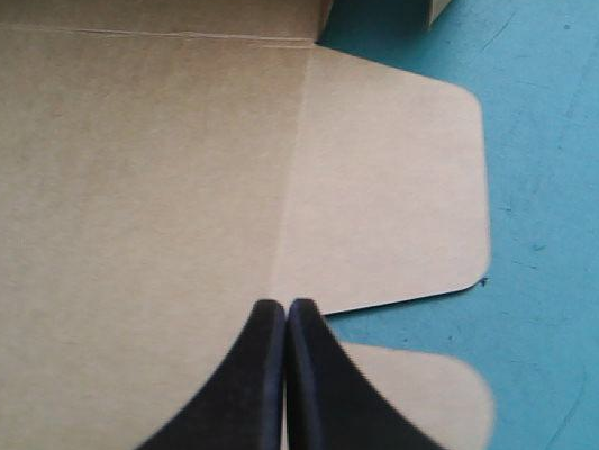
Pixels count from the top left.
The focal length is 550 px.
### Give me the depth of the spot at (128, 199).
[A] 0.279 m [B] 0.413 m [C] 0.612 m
[A]

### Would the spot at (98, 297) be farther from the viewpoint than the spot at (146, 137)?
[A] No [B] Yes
[A]

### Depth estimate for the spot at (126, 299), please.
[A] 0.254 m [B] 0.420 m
[A]

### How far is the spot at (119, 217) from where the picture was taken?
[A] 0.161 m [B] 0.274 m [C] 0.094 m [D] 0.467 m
[B]

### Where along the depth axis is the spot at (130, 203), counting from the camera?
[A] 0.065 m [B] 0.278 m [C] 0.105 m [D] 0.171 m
[B]

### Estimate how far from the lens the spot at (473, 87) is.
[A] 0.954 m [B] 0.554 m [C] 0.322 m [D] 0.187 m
[C]

